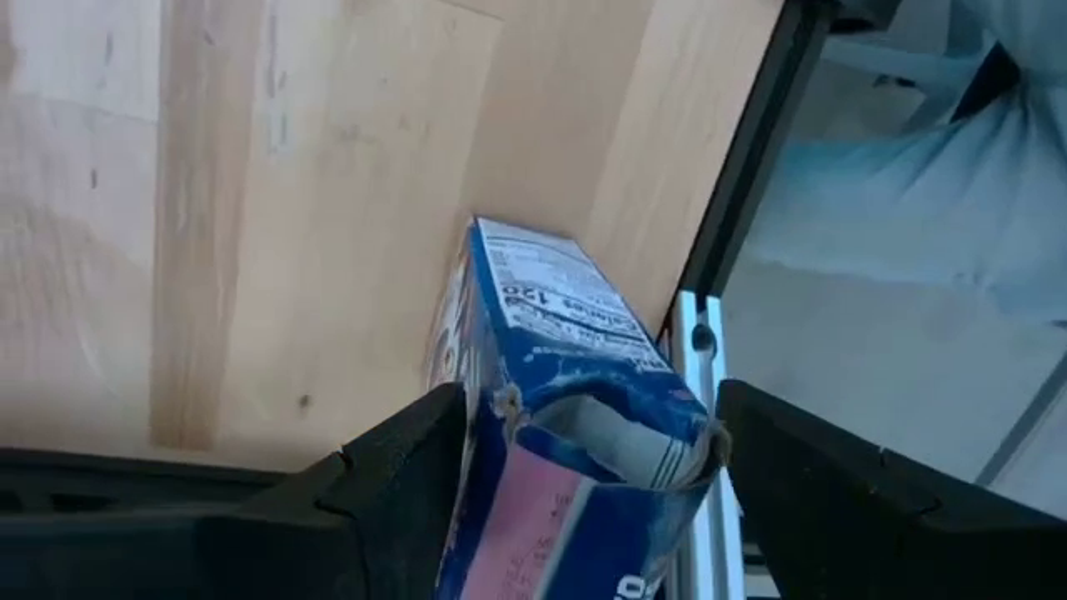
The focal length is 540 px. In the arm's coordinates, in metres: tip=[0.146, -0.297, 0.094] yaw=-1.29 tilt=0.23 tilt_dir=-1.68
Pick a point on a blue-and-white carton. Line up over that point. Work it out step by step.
Blue-and-white carton: at (591, 455)
Going straight down, the gripper lands at: (587, 399)
Gap right in the image: about -0.008 m
Gap up in the image: about 0.009 m (measured parallel to the ground, though from here the point appears below the landing spot)
Image right, in the arm's axes = (cos(yaw), sin(yaw)) = (cos(-1.29), sin(-1.29)) = (0.277, -0.961)
Image up, in the arm's axes = (-sin(yaw), cos(yaw)) = (0.961, 0.277)
Move = gap right * image right + gap up * image up = -0.008 * (0.277, -0.961) + 0.009 * (0.961, 0.277) = (0.006, 0.010) m
Target = tip + move = (0.146, -0.297) + (0.006, 0.010) = (0.152, -0.287) m
Distance to move = sqrt(0.006^2 + 0.010^2) = 0.012 m
Lined up before moving (within 0.02 m)? 0.012 < 0.02, so yes
